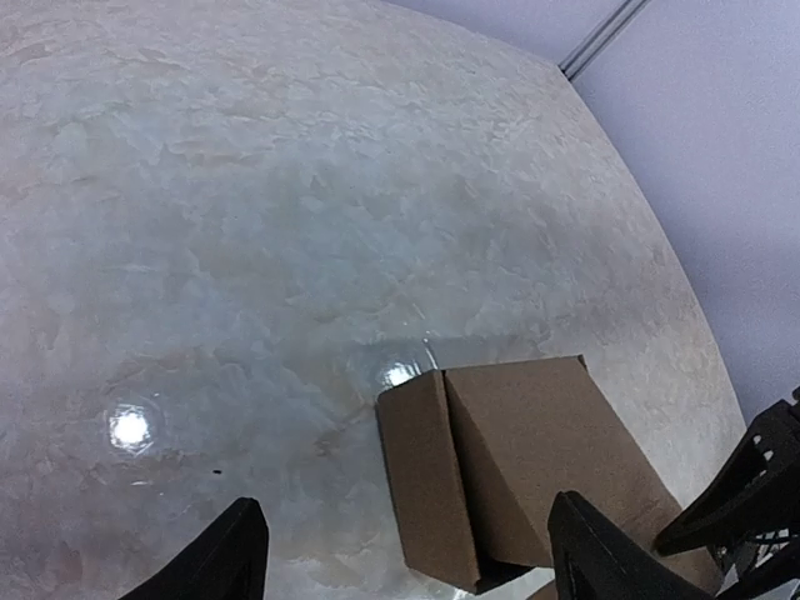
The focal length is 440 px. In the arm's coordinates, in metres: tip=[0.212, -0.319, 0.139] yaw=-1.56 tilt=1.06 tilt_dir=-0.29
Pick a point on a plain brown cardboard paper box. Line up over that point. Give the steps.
Plain brown cardboard paper box: pixel (484, 443)
Where the gripper would land: (282, 525)
Offset right in the image ≈ 0.065 m
Offset up in the image ≈ 0.034 m
Image right, in the arm's axes = (cos(yaw), sin(yaw)) = (cos(-1.56), sin(-1.56)) = (0.011, -1.000)
Image up, in the arm's axes = (-sin(yaw), cos(yaw)) = (1.000, 0.011)
Move = offset right × image right + offset up × image up = 0.065 × (0.011, -1.000) + 0.034 × (1.000, 0.011) = (0.035, -0.065) m
Goal = tip + move = (0.212, -0.319) + (0.035, -0.065) = (0.247, -0.384) m
Length of the move = √(0.035² + (-0.065)²) = 0.074 m
Lined up before the move (within 0.02 m)? 0.074 ≥ 0.02, so no
